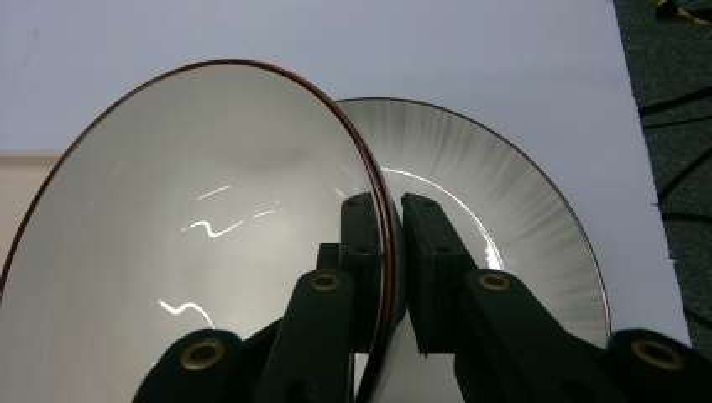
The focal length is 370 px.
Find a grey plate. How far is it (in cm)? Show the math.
Location: (494, 193)
Endpoints: (346, 100), (600, 280)
Size in the image = sqrt((600 - 346)**2 + (280 - 100)**2) = 311 px
True size ~ 12.9 cm
Depth = focal length * true size / size in the image = 370 * 12.9 / 311 = 15.3 cm
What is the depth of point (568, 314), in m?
0.13
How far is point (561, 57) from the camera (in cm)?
19.3
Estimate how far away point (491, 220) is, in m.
0.16
